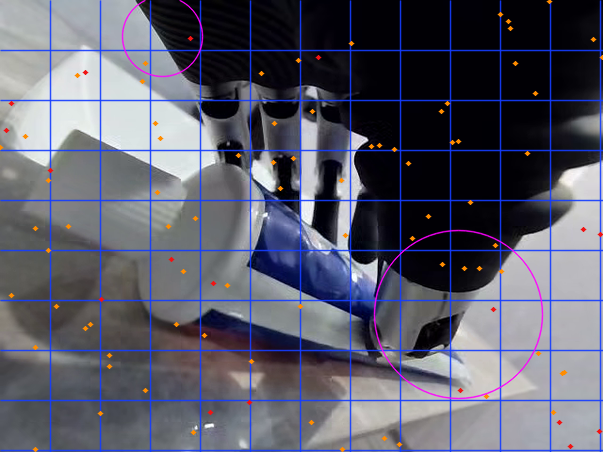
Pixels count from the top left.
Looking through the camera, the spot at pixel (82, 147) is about 0.074 m away.
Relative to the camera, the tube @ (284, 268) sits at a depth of 0.080 m.
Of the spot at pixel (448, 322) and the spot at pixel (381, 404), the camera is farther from the spot at pixel (381, 404).
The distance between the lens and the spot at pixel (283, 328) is 0.084 m.
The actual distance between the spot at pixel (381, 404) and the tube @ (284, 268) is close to 0.085 m.
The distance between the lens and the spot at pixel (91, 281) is 0.074 m.
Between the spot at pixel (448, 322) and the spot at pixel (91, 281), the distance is 0.097 m.
